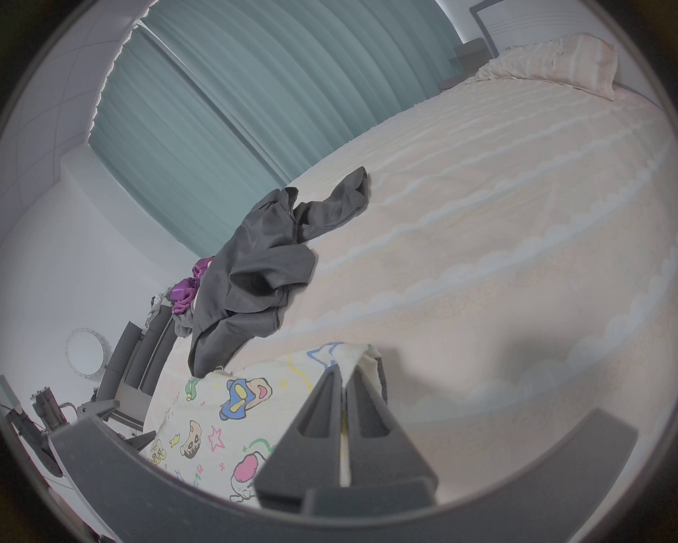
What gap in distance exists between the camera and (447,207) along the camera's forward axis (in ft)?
0.518

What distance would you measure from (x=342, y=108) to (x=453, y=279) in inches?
56.81

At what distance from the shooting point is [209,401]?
0.418 ft

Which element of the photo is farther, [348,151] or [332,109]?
[332,109]

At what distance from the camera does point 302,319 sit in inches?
7.33

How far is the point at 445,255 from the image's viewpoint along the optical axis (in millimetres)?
129

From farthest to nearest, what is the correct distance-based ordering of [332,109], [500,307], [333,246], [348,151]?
[332,109], [348,151], [333,246], [500,307]

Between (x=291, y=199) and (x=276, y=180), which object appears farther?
(x=276, y=180)

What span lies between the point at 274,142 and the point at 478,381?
5.275ft

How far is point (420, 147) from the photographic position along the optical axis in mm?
286

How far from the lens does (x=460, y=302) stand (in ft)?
0.336

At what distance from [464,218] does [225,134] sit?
1.730 metres

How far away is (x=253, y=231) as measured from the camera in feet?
0.965

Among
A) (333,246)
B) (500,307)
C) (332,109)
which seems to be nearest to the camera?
(500,307)

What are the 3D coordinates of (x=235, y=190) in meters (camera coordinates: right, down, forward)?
(-0.937, -0.742, 1.442)

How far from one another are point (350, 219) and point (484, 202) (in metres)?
0.172

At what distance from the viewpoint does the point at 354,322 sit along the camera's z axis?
145 mm

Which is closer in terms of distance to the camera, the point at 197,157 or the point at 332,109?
the point at 332,109

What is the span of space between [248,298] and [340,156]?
0.744 m

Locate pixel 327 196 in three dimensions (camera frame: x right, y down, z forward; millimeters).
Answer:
(-24, -169, 390)

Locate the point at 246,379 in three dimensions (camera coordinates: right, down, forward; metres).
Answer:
(-0.075, 0.088, 0.127)

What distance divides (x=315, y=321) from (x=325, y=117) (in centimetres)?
143.7

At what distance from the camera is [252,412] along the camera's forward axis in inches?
4.01
